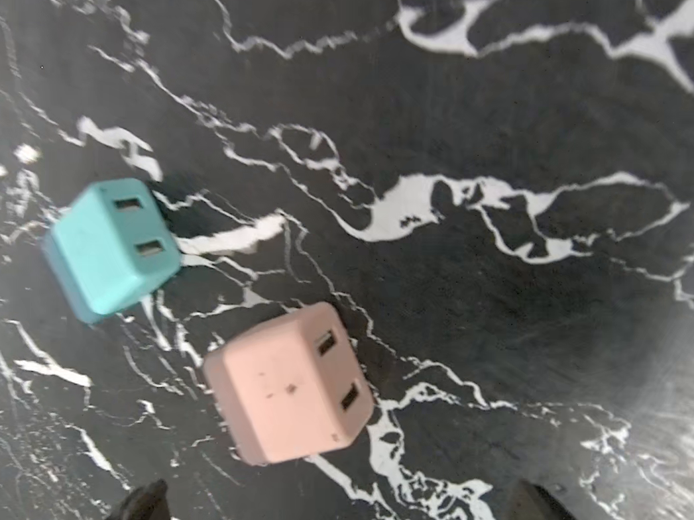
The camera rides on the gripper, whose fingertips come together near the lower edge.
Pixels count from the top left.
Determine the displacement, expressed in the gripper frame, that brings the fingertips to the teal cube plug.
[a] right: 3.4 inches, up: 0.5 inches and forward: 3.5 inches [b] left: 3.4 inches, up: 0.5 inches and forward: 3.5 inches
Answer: b
